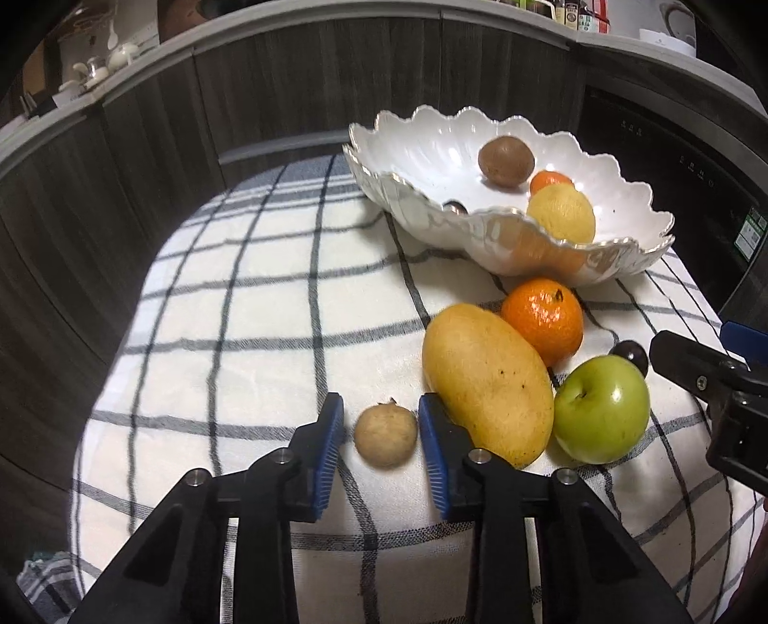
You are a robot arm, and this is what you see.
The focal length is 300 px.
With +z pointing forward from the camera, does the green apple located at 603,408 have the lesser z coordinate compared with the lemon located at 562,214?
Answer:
yes
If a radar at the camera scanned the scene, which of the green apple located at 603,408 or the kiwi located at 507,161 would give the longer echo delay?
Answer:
the kiwi
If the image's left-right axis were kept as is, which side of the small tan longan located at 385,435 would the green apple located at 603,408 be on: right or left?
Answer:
right
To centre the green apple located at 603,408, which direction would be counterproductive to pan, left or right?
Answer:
left
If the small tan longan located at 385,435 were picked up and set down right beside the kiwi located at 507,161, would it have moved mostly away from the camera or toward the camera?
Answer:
away from the camera
